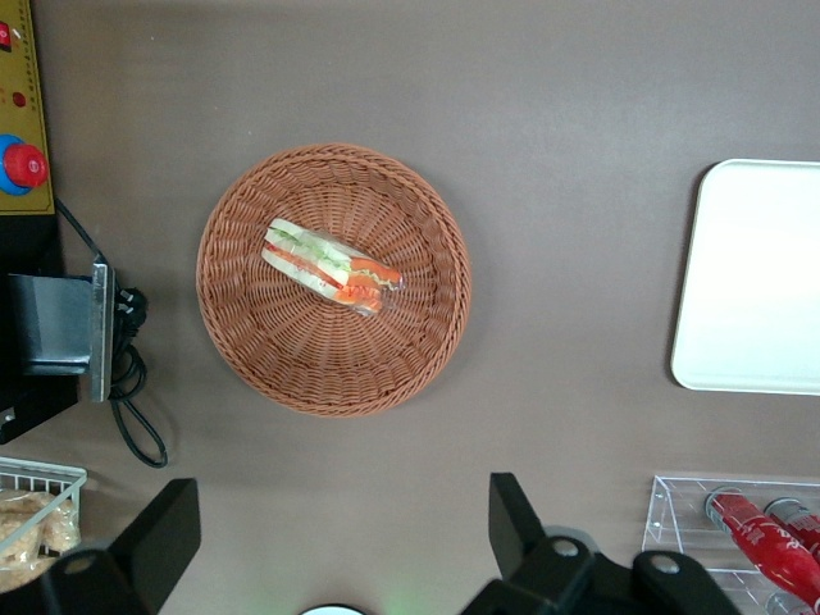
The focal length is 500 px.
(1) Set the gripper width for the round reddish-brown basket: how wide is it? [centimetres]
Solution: About 29.4 cm across.
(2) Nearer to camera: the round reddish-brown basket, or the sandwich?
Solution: The sandwich is closer.
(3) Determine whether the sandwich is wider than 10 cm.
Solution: No.
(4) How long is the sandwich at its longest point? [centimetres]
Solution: About 14.2 cm.
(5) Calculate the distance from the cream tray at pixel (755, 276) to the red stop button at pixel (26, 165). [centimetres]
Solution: Looks like 79.9 cm.
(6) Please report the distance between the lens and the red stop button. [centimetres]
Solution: Estimated at 50.7 cm.
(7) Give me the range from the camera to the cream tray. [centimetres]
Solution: 56.7 cm or so.
